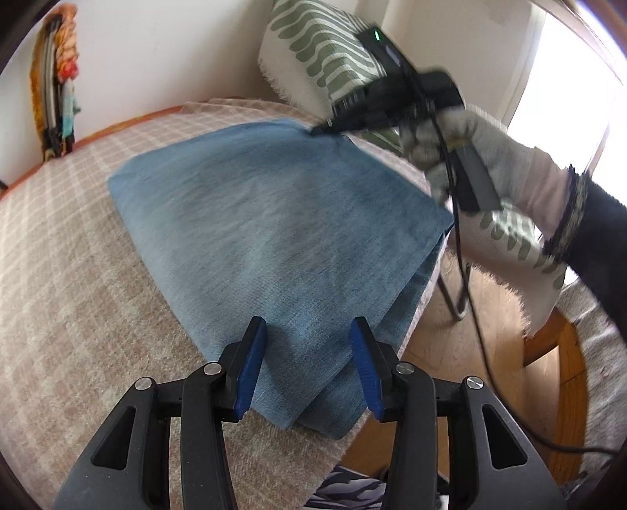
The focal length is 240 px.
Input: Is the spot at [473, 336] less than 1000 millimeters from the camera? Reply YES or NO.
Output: YES
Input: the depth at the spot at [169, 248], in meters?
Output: About 0.150 meters.
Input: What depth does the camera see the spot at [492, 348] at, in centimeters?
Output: Close to 67.4 centimeters.
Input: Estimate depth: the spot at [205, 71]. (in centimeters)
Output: Its depth is about 46.0 centimeters.
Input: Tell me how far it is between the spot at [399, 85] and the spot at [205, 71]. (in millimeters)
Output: Best guess: 589 millimeters.
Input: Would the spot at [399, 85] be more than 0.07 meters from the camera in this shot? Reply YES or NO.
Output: YES
